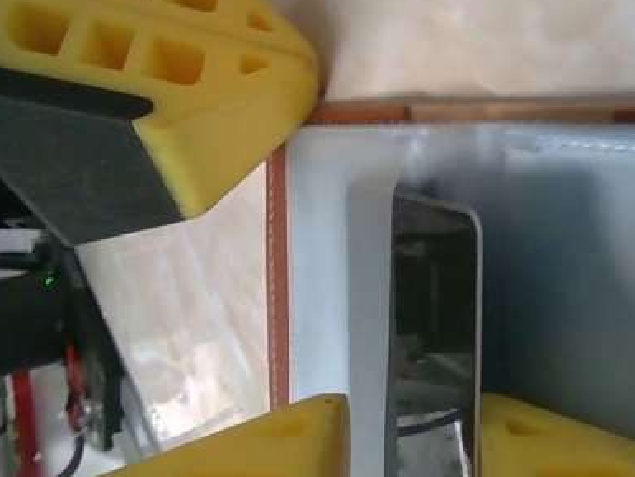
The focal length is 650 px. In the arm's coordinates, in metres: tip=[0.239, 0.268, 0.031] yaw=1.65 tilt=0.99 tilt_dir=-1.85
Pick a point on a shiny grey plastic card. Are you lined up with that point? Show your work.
Shiny grey plastic card: pixel (434, 273)
Spot straight below the gripper: (425, 419)
Offset right in the image: about 0.000 m
Offset up in the image: about 0.021 m
Image right, in the arm's axes = (cos(yaw), sin(yaw)) = (cos(1.65), sin(1.65)) = (-0.079, 0.997)
Image up, in the arm's axes = (-sin(yaw), cos(yaw)) = (-0.997, -0.079)
Move = offset right * image right + offset up * image up = 0.000 * (-0.079, 0.997) + 0.021 * (-0.997, -0.079) = (-0.021, -0.002) m
Goal = tip + move = (0.239, 0.268) + (-0.021, -0.002) = (0.218, 0.266) m
Distance to move = sqrt((-0.021)^2 + (-0.002)^2) = 0.021 m
Lined up (within 0.02 m)? 0.021 >= 0.02, so no
